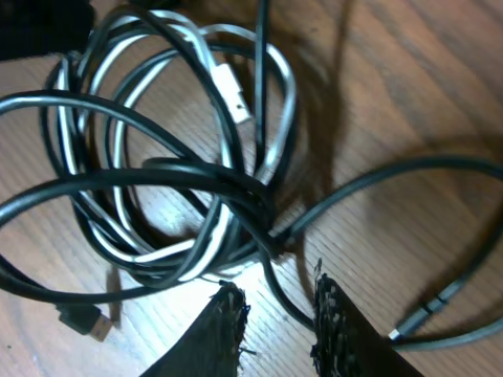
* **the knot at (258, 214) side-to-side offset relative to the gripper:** left by 0.2 inches
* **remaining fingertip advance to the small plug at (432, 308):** 1.6 inches
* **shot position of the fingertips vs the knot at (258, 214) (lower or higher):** lower
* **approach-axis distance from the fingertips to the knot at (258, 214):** 1.4 inches
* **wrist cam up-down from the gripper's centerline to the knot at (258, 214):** up by 0.4 inches
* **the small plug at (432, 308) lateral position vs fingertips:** right by 2.7 inches
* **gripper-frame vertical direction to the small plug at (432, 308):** down
